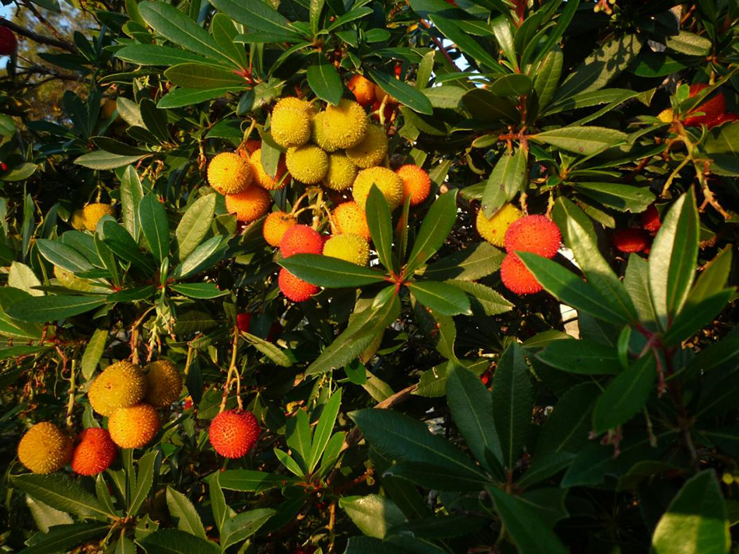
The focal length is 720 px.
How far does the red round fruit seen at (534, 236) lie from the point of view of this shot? about 26.9 cm
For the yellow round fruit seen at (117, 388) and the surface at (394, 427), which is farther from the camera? the yellow round fruit seen at (117, 388)
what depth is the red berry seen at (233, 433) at about 31.7 cm
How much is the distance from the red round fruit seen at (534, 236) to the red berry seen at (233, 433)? about 15.5 cm
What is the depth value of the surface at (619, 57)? about 30.9 cm
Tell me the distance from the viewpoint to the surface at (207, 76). about 30.0 cm
